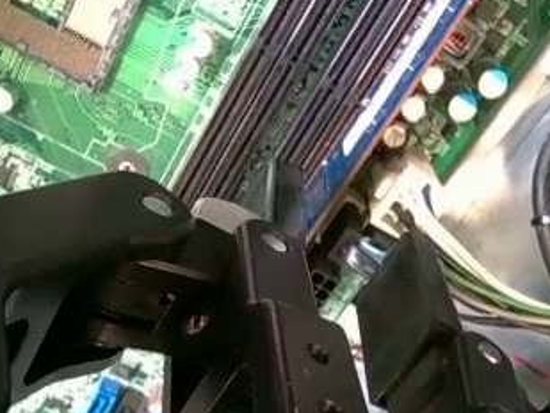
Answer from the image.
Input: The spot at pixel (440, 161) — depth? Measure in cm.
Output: 20.5 cm
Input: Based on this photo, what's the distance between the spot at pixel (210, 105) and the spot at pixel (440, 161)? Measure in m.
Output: 0.068 m
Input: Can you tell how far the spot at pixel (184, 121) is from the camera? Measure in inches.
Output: 7.9 in
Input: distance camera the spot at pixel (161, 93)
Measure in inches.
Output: 7.8 in
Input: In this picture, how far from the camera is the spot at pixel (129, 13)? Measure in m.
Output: 0.188 m
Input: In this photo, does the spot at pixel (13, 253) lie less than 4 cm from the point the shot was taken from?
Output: Nope
